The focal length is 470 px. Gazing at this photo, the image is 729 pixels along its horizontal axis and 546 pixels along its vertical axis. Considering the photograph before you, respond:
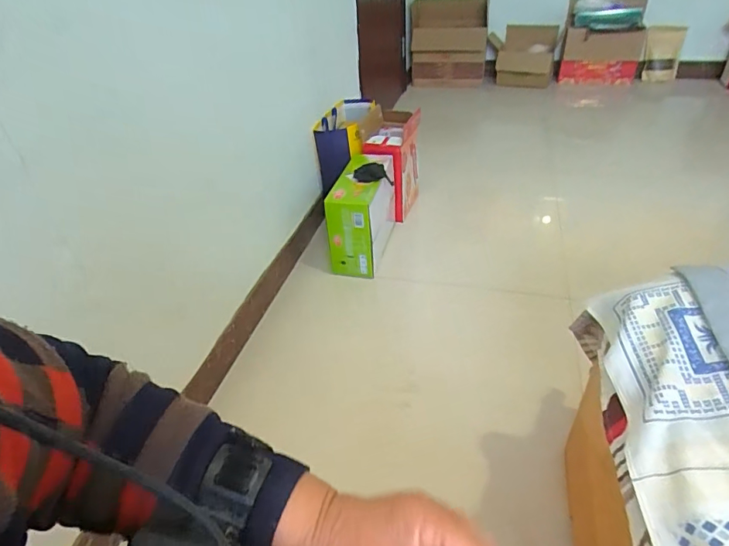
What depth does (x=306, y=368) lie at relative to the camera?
1.13m

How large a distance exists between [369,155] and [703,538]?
1.18 meters

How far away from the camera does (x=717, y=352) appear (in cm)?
48.6

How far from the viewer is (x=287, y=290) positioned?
1267 millimetres

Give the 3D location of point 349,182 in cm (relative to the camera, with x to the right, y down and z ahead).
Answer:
(-4.1, -24.6, 126.4)

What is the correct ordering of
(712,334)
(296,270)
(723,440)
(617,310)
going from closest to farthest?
(723,440) < (712,334) < (617,310) < (296,270)

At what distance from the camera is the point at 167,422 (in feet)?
1.01

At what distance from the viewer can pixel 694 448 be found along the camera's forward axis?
0.43 metres

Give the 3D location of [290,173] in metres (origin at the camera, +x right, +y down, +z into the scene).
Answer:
(-0.177, -0.238, 1.115)

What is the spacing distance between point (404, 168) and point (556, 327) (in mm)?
624

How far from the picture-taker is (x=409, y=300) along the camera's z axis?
121.6 centimetres

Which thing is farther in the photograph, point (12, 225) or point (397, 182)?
point (397, 182)

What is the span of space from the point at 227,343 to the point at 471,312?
1.932 feet

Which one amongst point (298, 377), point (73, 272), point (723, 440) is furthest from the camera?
point (298, 377)

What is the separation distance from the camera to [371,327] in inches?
47.17

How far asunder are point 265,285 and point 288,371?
0.23m

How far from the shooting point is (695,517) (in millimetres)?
390

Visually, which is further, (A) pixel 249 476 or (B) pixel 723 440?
(B) pixel 723 440

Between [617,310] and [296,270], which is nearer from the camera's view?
[617,310]

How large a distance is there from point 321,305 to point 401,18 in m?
1.80

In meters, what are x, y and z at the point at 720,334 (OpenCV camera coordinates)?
(0.376, 0.065, 0.493)

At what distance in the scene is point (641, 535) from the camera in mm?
456

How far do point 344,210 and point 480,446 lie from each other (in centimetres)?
63.0
